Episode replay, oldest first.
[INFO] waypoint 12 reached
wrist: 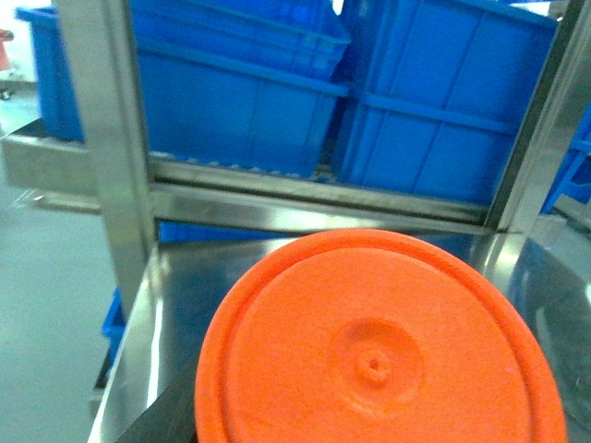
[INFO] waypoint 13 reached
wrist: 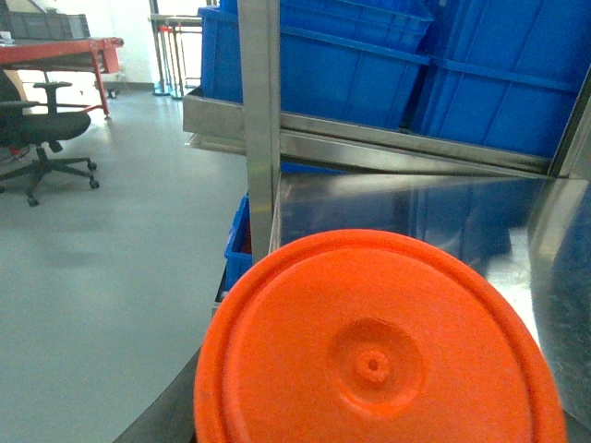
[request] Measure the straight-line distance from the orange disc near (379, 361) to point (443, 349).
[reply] 12 millimeters
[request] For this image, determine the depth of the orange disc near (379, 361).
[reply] 70 millimeters
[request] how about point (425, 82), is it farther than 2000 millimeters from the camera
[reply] nope
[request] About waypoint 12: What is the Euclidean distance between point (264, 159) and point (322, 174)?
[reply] 117 millimeters
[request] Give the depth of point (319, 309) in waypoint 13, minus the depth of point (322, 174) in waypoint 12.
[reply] -634 millimeters
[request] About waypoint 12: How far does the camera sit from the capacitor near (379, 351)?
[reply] 71 millimeters
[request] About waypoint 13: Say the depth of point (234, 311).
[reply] 70 millimeters
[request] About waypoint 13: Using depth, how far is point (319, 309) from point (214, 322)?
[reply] 20 millimeters
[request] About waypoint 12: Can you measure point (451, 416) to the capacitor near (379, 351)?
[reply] 16 millimeters
